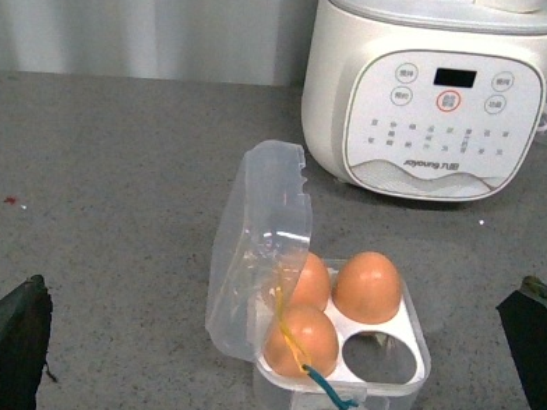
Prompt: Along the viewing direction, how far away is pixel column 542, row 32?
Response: 0.440 m.

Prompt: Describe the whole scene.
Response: A plastic egg holder with its clear lid raised sits on a speckled grey surface, holding three brown eggs and one empty slot. Behind it is a white kitchen appliance with a control panel, and a pale, vertically ridged backdrop runs along the back. Dark gripper fingers show at the left and right edges.

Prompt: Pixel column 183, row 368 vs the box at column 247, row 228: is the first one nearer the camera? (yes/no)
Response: No.

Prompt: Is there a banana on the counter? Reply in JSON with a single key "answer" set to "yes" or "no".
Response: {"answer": "no"}

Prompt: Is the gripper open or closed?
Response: It is open.

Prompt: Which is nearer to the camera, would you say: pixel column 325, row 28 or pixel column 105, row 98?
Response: Pixel column 325, row 28.

